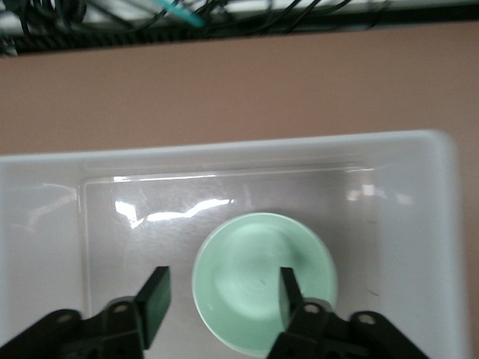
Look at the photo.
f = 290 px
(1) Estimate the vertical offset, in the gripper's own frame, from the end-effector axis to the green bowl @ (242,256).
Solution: Down by 2.1 cm.
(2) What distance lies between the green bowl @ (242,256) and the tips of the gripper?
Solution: About 12.2 cm.
